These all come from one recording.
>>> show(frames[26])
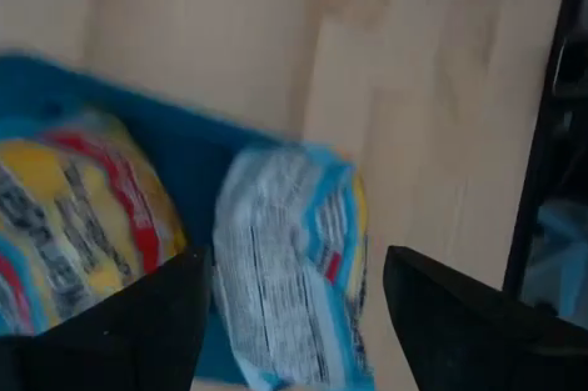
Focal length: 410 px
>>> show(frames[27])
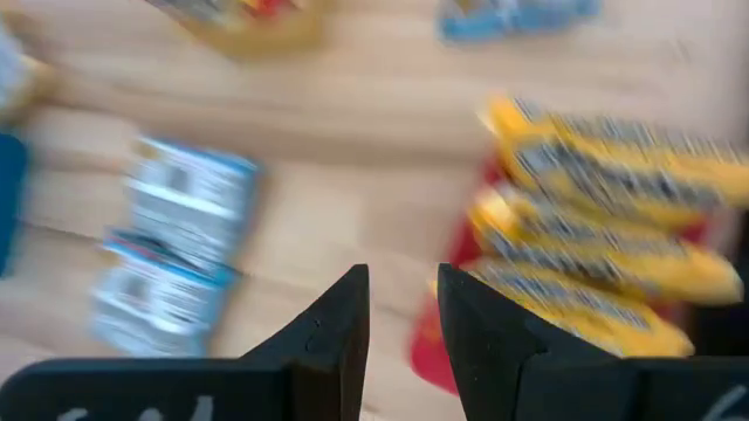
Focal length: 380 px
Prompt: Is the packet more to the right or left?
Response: right

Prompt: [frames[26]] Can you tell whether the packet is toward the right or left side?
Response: left

